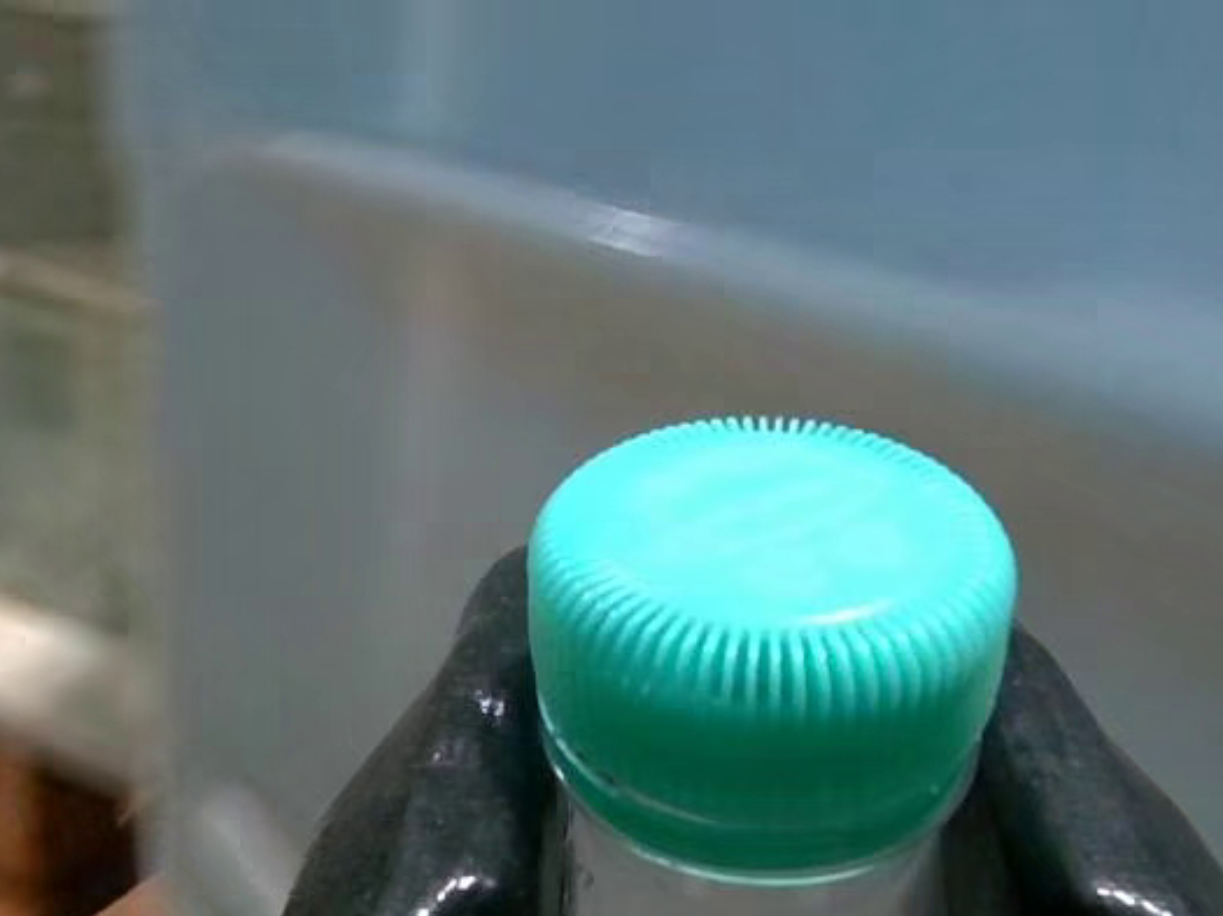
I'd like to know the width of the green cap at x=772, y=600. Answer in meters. around 0.032m
